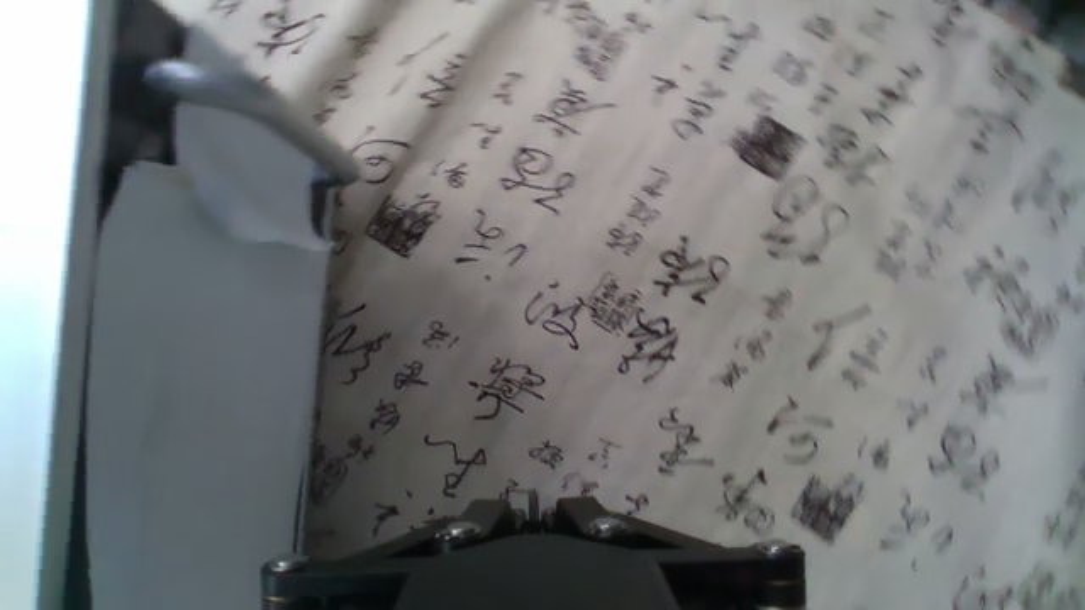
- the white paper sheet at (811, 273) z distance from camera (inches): 18.6
